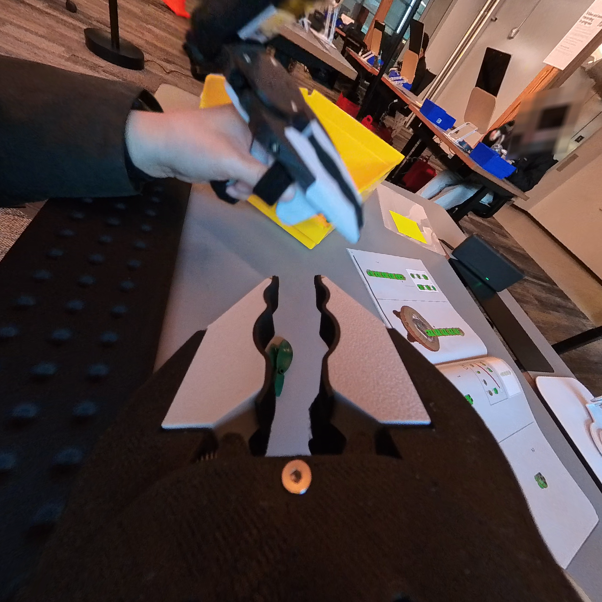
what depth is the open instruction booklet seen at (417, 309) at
36.8 centimeters
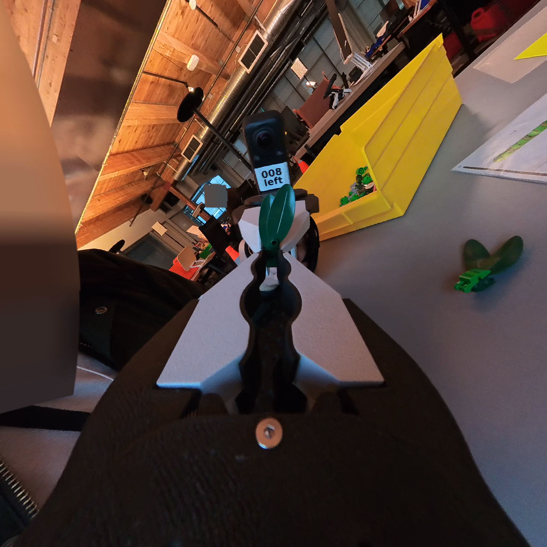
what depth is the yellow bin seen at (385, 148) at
26.7 centimeters
